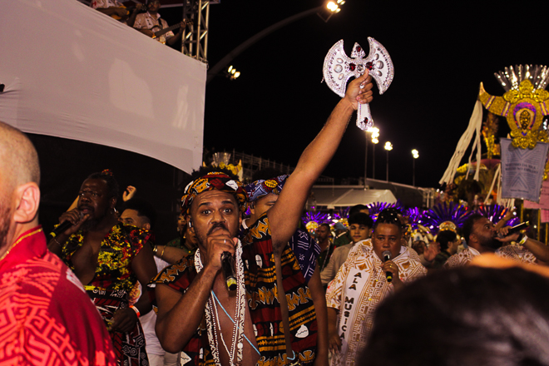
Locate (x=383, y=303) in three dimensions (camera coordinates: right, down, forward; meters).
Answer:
(0.16, 0.17, 0.68)

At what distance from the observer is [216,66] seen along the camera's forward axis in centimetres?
910

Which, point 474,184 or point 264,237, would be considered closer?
point 264,237

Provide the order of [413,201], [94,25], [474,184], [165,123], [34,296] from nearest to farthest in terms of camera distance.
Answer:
[34,296], [94,25], [165,123], [474,184], [413,201]

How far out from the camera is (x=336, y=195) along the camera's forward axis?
95.3ft

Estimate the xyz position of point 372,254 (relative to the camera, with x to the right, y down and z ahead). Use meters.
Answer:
(1.00, 0.73, 4.78)

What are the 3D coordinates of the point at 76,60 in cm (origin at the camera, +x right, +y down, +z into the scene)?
(-247, -153, 582)

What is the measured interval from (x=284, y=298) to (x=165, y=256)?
230 centimetres

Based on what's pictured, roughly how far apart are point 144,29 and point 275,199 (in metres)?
5.18

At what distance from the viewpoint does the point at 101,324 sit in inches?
49.4

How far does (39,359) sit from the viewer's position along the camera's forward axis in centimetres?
106

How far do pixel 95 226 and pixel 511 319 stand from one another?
3.56 metres

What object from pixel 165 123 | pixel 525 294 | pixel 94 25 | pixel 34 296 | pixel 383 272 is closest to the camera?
pixel 525 294

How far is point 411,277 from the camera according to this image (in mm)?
4430

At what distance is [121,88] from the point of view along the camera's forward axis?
645 centimetres

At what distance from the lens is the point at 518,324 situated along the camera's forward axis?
59cm

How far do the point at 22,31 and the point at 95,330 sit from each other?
5.00m

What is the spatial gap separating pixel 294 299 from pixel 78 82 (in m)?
4.60

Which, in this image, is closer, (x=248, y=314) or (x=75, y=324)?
(x=75, y=324)

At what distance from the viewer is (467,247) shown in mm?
5113

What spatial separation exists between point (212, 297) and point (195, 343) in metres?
0.24

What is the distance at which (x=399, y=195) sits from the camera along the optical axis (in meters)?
35.3

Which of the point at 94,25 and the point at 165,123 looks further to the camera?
the point at 165,123
